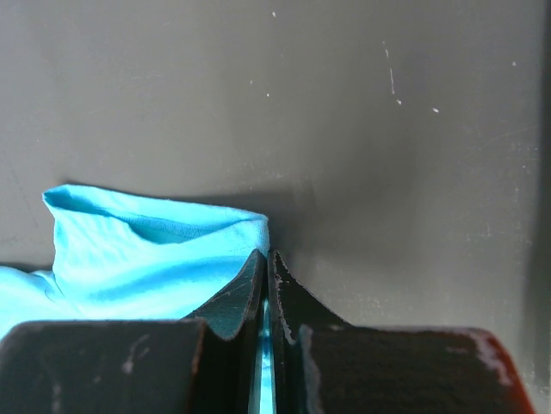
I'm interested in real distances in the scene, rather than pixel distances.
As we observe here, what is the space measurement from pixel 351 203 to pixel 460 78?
2.24 inches

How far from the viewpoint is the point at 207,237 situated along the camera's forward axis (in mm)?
168

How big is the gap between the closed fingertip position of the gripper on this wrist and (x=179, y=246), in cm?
5.5

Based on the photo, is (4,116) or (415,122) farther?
(4,116)

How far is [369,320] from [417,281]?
0.030 metres

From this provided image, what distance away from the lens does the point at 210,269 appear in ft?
0.572

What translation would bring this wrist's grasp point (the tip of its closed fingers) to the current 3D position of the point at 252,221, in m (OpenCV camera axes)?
(-0.007, -0.015, 0.006)

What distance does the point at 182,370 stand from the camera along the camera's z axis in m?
0.032

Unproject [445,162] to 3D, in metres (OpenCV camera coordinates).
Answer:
(0.059, -0.016, 0.116)

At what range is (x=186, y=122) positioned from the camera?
0.157m

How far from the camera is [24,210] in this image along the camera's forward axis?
24.7 cm

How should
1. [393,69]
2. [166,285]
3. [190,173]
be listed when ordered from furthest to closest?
[166,285] → [190,173] → [393,69]

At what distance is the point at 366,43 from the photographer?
0.114 m

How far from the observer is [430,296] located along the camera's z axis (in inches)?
5.34

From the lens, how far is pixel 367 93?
11.9 centimetres

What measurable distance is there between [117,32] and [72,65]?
3.9 centimetres

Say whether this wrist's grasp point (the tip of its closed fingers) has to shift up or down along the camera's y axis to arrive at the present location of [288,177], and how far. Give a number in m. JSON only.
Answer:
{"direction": "up", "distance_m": 0.034}

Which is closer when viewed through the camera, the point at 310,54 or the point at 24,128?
the point at 310,54

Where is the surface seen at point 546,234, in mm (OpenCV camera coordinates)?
(90, 8, 111)

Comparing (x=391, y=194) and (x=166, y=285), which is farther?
(x=166, y=285)

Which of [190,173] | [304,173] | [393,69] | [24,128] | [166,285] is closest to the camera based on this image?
[393,69]

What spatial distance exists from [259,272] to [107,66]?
13.1 cm

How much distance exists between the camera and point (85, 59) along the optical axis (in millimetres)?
170

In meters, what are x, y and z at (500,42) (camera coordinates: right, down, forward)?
(0.067, -0.049, 0.099)

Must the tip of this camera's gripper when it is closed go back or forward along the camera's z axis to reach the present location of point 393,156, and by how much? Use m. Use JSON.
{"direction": "back", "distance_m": 0.026}

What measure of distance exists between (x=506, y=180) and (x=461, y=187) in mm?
13
